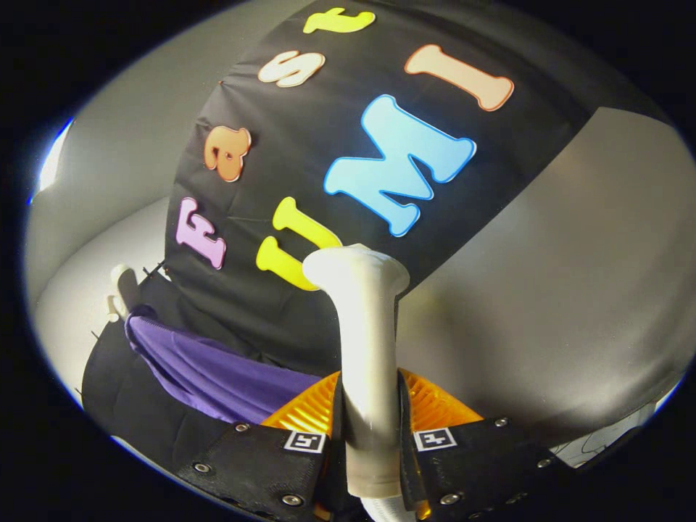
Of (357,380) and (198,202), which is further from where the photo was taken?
(198,202)

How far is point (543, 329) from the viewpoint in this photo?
14.9 centimetres

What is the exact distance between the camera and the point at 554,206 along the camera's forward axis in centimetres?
20.5

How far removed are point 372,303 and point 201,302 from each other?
120.8 cm

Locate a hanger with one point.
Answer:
[119,290]

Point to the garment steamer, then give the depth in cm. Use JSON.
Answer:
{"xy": [367, 363], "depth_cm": 11.6}

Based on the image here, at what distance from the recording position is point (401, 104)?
463mm

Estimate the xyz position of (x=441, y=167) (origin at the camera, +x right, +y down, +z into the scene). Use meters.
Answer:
(0.226, -0.273, 0.519)

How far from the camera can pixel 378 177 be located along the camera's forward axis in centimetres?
59.1

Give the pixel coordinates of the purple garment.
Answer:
(216,373)

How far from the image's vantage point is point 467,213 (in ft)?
1.812

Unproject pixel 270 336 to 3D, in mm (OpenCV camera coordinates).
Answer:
(-350, 377, 972)

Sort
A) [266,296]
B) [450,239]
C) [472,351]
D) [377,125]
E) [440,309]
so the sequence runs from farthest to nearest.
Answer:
[266,296] > [450,239] > [377,125] > [440,309] > [472,351]

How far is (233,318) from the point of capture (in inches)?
39.69

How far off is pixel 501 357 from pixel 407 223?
50.2 cm

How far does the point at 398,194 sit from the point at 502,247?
0.373m

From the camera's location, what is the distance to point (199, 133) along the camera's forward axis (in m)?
0.685

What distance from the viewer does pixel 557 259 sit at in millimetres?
172

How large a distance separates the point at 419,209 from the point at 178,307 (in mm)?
1260

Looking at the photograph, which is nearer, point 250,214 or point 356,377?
point 356,377
